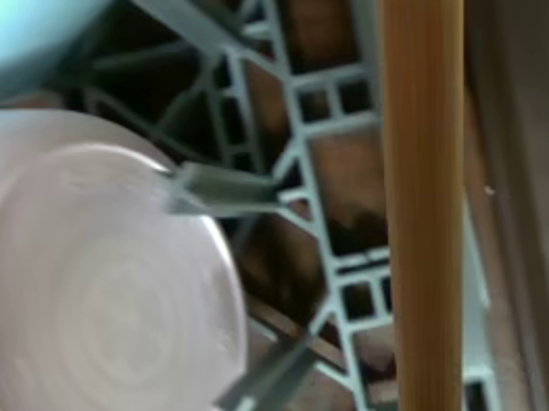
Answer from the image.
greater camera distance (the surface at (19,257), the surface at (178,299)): surface at (178,299)
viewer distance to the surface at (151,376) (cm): 16.1
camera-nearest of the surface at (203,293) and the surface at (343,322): surface at (203,293)
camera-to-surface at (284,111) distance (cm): 23.5
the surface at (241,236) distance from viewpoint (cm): 24.1
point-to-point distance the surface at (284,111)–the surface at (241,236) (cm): 4.5
